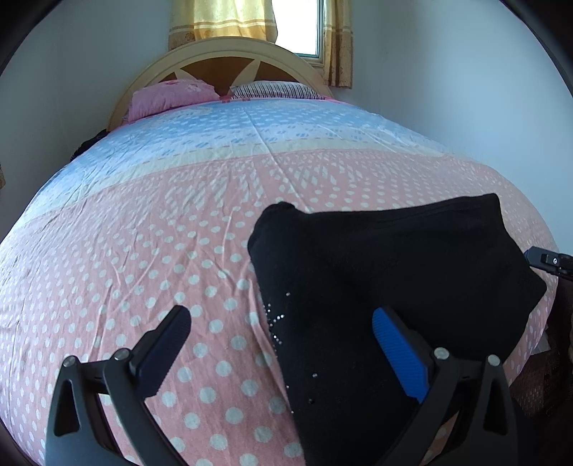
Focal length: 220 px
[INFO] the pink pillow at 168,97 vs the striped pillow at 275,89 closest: the pink pillow
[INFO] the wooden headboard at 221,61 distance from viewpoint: 1199 mm
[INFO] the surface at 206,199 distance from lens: 257 mm
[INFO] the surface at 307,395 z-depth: 89 mm
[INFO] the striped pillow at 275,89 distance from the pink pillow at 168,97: 713 mm
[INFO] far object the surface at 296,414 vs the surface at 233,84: the surface at 233,84
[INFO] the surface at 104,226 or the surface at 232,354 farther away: the surface at 104,226
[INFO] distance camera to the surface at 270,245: 144 mm
